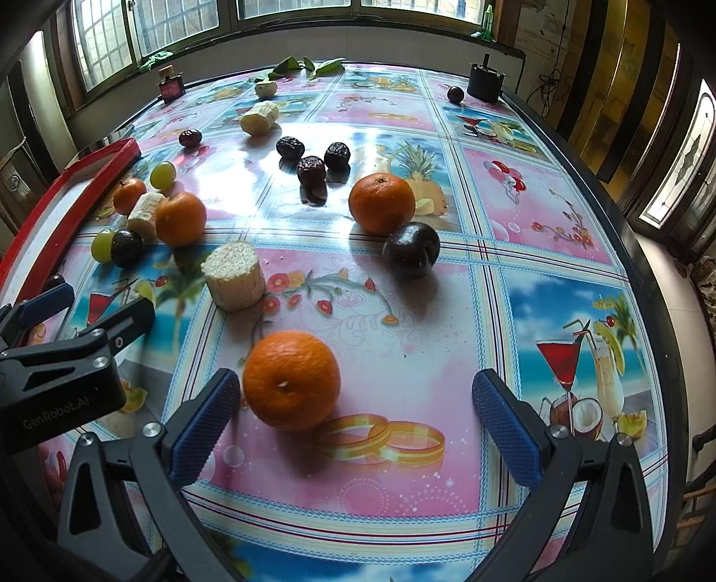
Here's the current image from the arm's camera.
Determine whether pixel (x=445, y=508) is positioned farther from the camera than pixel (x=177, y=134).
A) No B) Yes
A) No

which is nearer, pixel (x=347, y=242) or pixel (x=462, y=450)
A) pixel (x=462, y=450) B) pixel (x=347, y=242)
A) pixel (x=462, y=450)

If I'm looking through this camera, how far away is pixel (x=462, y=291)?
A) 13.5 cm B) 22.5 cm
A) 13.5 cm

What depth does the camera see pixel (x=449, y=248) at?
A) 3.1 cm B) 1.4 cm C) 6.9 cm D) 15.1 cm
D) 15.1 cm

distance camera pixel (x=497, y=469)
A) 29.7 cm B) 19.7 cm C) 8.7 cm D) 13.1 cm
C) 8.7 cm

